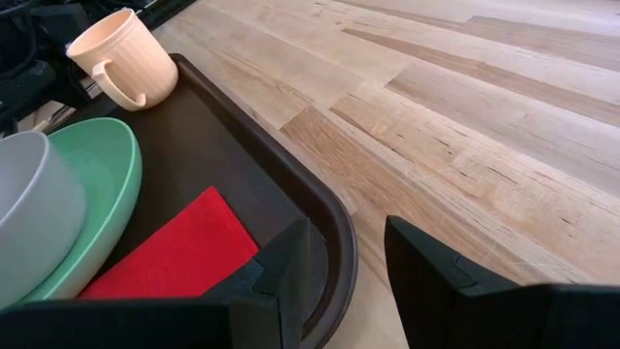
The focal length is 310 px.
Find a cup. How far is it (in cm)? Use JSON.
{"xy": [117, 51], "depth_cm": 32.9}
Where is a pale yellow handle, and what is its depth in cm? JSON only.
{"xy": [132, 105], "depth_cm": 35.7}
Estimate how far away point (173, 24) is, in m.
0.565
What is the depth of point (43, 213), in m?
0.235
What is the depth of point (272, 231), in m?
0.219
